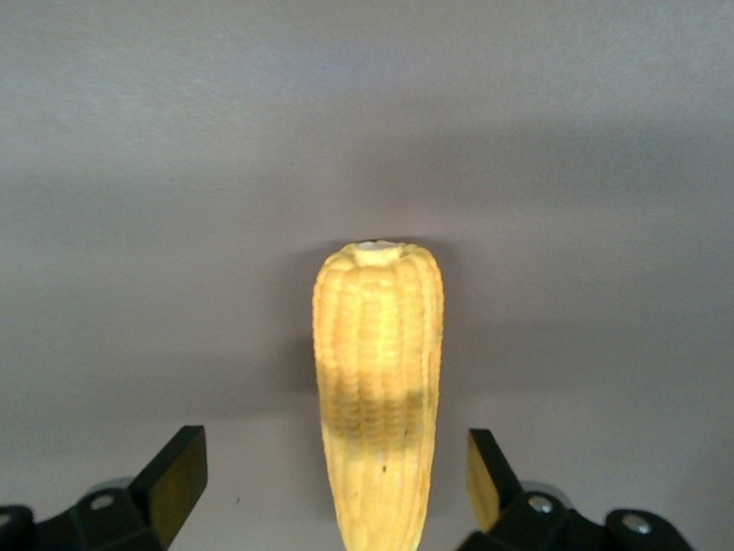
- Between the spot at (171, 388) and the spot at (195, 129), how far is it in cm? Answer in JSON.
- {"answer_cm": 12.4}
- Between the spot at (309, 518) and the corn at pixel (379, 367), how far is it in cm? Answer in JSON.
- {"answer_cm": 13.8}
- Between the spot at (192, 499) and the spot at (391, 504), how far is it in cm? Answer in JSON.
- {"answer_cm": 8.4}
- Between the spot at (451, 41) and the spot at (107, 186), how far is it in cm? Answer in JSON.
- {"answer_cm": 15.0}
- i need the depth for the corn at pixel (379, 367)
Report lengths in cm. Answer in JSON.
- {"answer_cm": 15.9}
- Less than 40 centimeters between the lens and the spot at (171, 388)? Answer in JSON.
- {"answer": true}
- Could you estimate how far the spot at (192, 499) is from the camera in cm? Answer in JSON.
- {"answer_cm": 13.8}
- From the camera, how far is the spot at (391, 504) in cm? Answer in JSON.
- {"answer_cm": 18.5}
